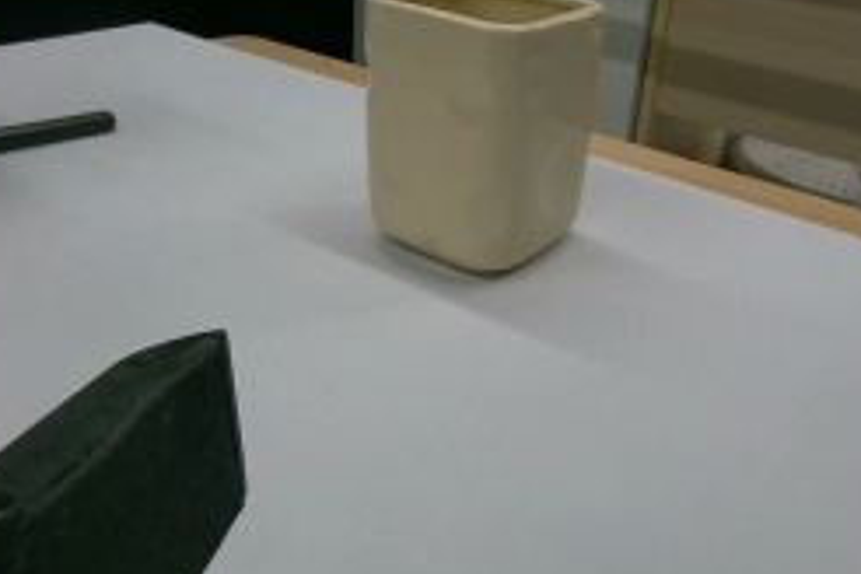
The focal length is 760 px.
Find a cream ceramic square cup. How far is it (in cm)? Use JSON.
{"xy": [481, 43], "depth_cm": 27.4}
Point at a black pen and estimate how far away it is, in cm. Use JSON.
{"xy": [12, 138], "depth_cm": 40.7}
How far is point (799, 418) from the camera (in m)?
0.268
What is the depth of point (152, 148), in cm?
42.8
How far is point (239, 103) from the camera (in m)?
0.504
